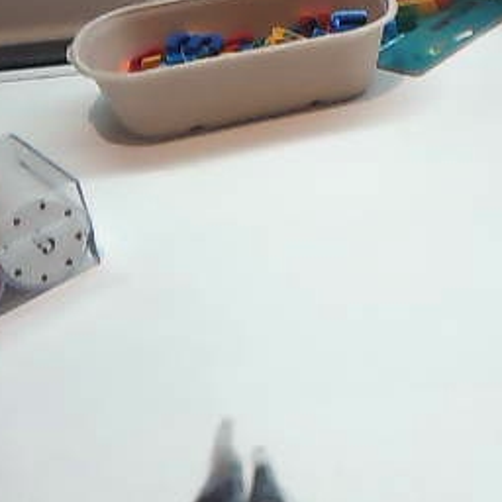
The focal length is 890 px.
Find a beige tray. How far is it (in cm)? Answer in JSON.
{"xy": [269, 81], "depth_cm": 49.6}
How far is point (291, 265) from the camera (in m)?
0.389
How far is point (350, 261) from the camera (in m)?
0.387
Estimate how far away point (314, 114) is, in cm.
51.5
